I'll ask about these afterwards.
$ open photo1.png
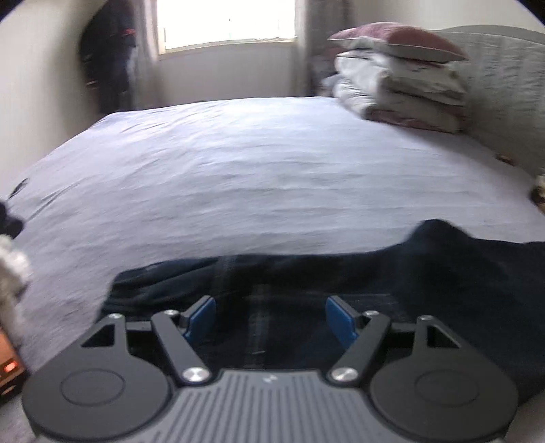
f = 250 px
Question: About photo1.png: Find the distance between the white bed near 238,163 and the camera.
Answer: 0.467 m

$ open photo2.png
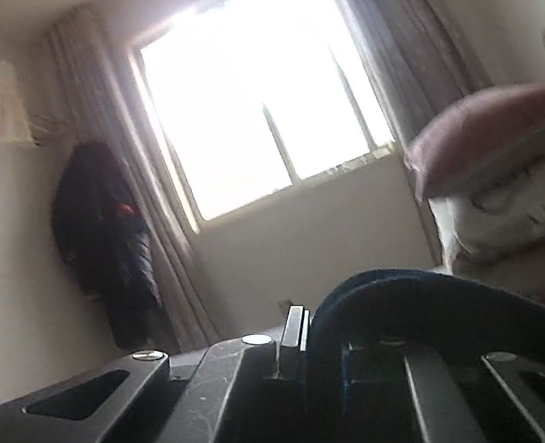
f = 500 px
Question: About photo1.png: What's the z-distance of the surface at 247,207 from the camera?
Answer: 0.342 m

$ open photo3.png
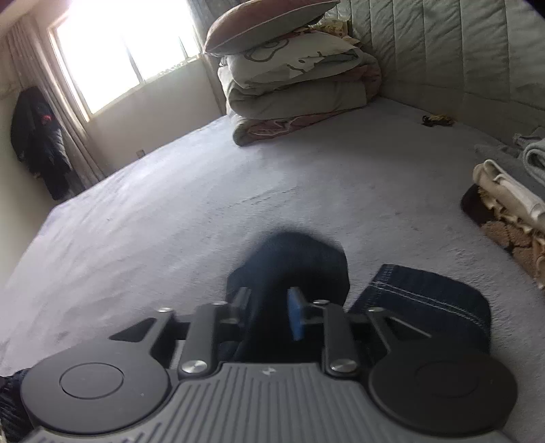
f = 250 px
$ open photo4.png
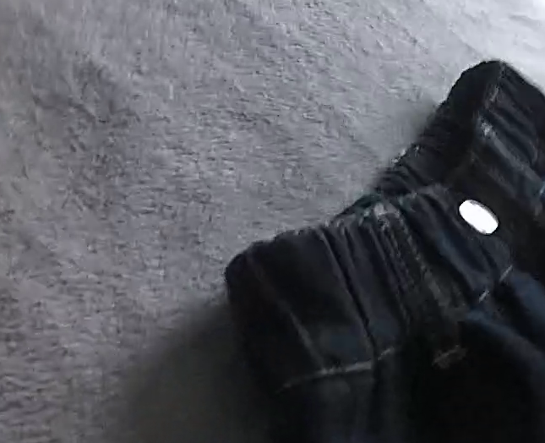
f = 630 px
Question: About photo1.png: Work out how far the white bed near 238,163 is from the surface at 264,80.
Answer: 2.105 m

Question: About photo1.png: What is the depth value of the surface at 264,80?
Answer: 2.077 m

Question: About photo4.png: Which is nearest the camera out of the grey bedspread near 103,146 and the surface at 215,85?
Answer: The grey bedspread near 103,146

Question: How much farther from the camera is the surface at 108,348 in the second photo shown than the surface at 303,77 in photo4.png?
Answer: 2.471 m

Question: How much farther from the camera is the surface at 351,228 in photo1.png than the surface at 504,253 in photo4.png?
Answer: 0.085 m

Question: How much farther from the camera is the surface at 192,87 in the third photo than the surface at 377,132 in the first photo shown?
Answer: 1.262 m

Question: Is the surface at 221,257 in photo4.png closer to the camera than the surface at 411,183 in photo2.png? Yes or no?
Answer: Yes

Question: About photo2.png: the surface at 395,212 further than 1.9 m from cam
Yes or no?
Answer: Yes

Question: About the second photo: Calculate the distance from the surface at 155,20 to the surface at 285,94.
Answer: 0.947 m

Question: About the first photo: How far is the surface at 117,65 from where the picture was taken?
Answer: 1.437 m

